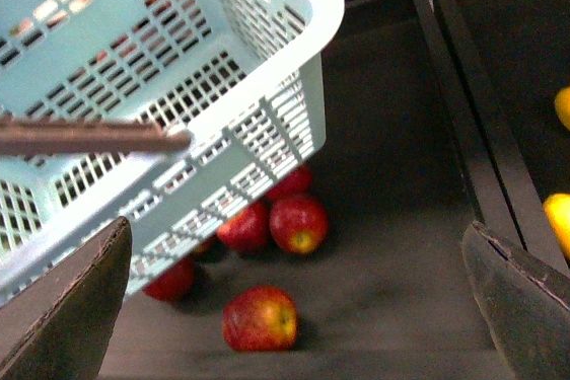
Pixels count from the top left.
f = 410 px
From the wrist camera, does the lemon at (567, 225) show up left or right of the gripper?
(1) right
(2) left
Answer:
1
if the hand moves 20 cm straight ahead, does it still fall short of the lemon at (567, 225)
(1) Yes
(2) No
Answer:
1
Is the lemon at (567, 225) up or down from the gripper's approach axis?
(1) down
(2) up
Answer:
1
